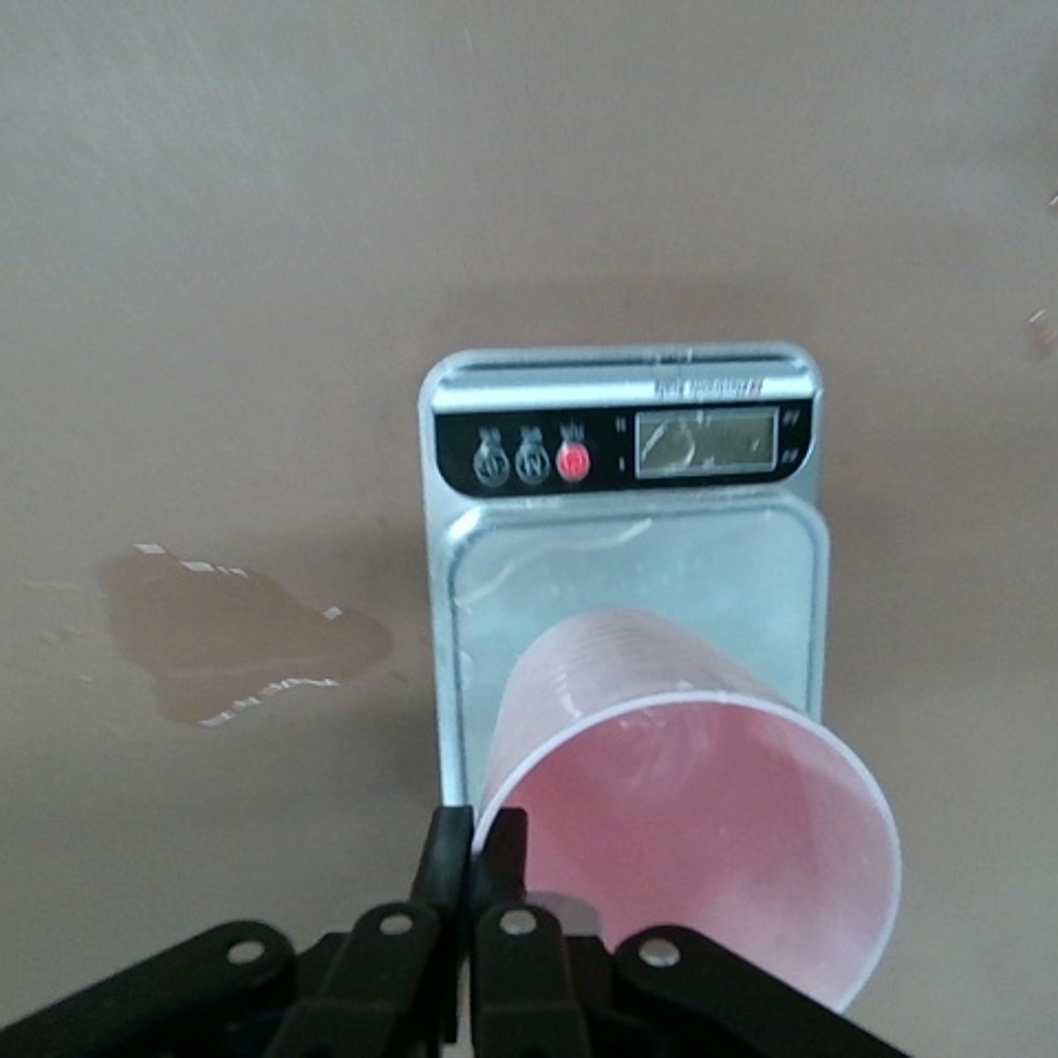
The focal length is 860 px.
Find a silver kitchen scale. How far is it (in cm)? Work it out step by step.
Location: (640, 474)
Edge pixels: (430, 580), (827, 563)
Span in the image = √((827 - 430)² + (580 - 563)²) = 397 px
True span ≈ 14.3 cm
Depth = focal length · true span / span in the image = 860 · 14.3 / 397 = 31.0 cm
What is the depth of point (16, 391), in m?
0.28
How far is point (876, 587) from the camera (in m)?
0.36
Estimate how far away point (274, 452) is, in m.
0.30
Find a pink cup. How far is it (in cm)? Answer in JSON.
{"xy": [688, 803], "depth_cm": 22.5}
